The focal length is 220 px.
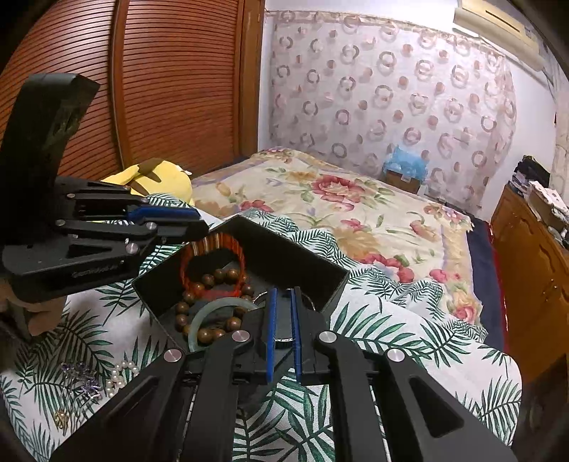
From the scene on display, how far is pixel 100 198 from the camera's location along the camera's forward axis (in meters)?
0.115

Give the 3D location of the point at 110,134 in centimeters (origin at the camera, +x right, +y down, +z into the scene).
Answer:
(-68.0, -41.5, 58.1)

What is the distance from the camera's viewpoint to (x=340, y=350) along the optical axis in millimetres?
68

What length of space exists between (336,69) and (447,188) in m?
1.414

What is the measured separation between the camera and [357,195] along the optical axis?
1.014 m

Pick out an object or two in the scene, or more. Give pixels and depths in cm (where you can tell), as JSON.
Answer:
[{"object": "yellow plush toy", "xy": [160, 178], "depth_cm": 59.6}, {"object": "green bangle", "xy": [212, 307]}]

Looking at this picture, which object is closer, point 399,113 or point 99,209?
point 99,209

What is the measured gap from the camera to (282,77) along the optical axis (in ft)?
5.557

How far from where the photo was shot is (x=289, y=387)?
144 millimetres

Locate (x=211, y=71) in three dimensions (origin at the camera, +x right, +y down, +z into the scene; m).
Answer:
(-0.363, -0.854, 0.822)

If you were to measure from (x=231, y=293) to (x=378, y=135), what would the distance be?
1913 millimetres

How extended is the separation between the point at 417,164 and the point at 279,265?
72.27 inches

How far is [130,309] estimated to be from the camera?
185 millimetres

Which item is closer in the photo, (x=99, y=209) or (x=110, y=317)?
(x=99, y=209)

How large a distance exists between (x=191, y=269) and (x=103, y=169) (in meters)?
0.820

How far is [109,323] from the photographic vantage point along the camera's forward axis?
166 mm

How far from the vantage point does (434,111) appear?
1.236m
